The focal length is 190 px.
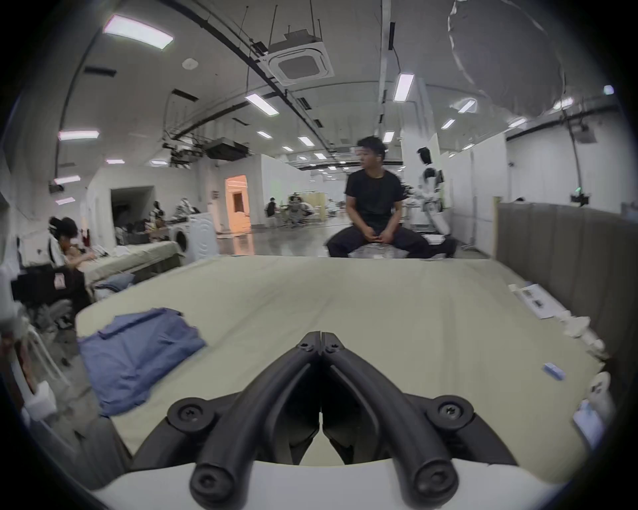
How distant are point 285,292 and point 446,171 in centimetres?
451.9

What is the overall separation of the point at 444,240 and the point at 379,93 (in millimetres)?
5113

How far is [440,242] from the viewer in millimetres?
2071

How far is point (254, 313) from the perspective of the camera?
0.530 meters

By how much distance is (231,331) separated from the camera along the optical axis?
435mm

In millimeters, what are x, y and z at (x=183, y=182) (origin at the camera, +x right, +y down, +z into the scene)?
(-5025, -2716, 5534)

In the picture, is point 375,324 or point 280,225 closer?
point 375,324

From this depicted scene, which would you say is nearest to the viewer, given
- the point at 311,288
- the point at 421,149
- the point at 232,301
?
the point at 232,301

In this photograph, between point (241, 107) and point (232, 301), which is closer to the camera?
point (232, 301)

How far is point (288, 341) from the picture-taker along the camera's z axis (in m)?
0.404

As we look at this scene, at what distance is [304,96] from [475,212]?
5.997 metres

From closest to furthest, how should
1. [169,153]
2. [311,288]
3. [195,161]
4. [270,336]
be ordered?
[270,336] < [311,288] < [169,153] < [195,161]

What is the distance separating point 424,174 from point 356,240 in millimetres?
1577

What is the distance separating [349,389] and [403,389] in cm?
28.3

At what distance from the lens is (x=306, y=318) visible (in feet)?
1.631

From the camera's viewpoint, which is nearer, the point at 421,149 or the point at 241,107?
the point at 421,149

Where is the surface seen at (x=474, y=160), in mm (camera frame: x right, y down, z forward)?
(2571, -1572, 2167)

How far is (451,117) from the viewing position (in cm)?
431.0

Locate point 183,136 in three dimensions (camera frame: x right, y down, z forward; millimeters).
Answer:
(-4603, -4061, 4504)

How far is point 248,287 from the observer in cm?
72.6

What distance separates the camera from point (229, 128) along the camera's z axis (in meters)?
5.612

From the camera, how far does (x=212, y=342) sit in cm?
38.7

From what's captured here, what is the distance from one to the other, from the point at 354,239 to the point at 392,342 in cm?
105.2
